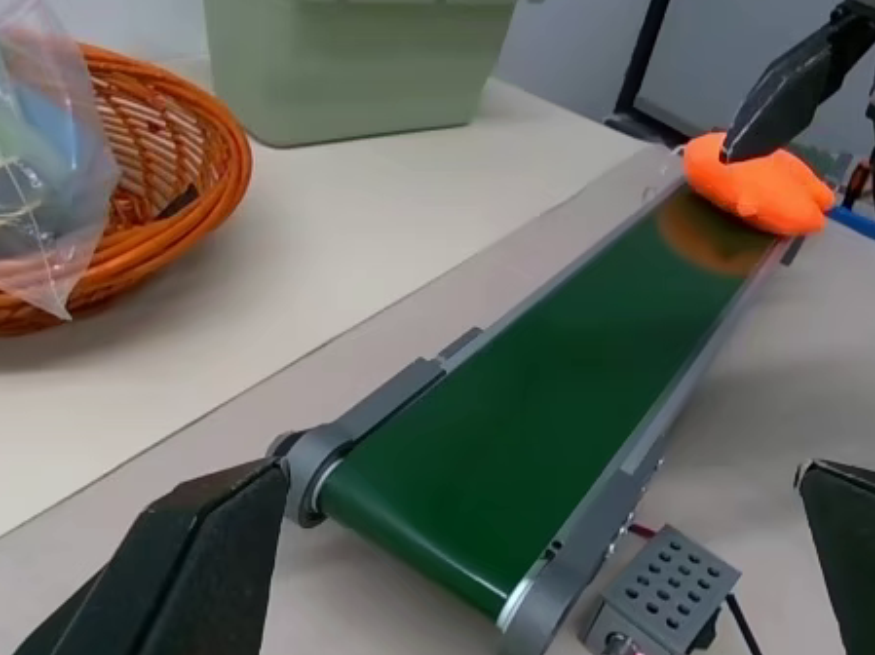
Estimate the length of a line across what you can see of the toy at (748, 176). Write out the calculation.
Actual size ~ 10.8 cm
Opposite edges: (687, 146), (823, 214)
Size in pixels = sqrt((823 - 687)**2 + (214 - 146)**2) = 152 px
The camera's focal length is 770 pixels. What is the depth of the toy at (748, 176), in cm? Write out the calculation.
Distance = focal length * actual size / size in pixels = 770 * 10.8 / 152 = 54.7 cm
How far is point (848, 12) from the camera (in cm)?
24.7
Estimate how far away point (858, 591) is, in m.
0.089
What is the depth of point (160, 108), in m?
0.493
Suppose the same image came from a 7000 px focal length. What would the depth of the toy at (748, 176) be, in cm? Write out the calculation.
Distance = focal length * actual size / size in pixels = 7000 * 10.8 / 152 = 497.4 cm
